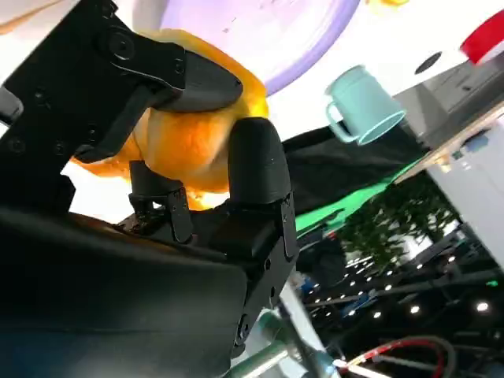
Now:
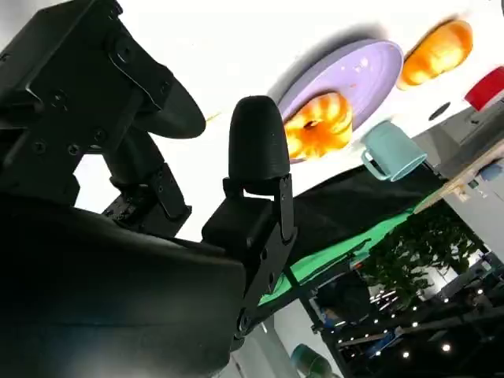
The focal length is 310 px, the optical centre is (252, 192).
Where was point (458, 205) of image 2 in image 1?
[441, 177]
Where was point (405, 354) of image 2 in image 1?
[377, 314]
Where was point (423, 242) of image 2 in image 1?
[402, 211]
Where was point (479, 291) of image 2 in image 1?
[451, 259]
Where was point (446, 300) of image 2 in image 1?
[419, 266]
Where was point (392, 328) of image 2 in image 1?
[367, 291]
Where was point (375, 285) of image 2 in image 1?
[352, 251]
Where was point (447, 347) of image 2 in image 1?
[415, 309]
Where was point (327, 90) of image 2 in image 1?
out of view
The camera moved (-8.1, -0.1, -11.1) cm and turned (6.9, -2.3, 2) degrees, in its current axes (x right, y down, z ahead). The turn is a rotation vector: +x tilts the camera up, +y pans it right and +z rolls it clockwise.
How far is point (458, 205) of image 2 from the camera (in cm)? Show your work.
Same point in image 1: (441, 177)
Lens distortion: small
Corrected for the turn = (441, 177) rotated by (-6.9, 2.3, -2) degrees = (459, 207)
Parallax in y = 207 - 205 = 2 px, too small to triangulate
Depth ≈ 239.1 cm
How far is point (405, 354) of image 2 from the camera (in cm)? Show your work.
Same point in image 1: (377, 314)
Lens distortion: small
Corrected for the turn = (377, 314) rotated by (-6.9, 2.3, -2) degrees = (405, 357)
Parallax in y = 357 - 354 = 3 px, too small to triangulate
Depth ≈ 464.9 cm
